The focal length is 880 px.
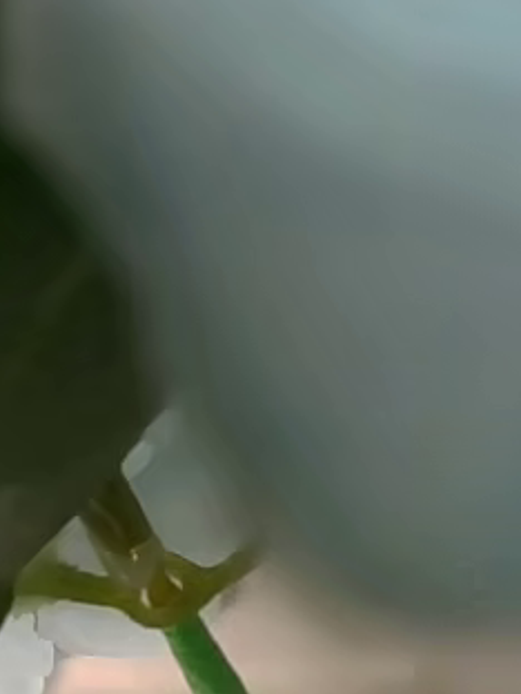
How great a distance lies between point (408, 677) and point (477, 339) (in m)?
0.048

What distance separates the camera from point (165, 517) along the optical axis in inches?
4.17

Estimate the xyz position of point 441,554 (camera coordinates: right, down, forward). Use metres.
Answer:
(0.022, 0.025, 0.111)

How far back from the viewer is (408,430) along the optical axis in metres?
0.104

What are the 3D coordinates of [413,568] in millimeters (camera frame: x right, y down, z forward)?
(19, 27, 112)

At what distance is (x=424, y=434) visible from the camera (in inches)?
4.12

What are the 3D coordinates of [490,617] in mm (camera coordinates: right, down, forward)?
(29, 34, 116)

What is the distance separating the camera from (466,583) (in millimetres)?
113

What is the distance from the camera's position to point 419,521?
0.109 m

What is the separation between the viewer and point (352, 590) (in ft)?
0.369

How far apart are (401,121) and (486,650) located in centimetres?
7.0

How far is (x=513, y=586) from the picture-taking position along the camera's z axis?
114mm

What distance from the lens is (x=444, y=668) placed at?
4.65 inches

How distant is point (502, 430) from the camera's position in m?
0.105
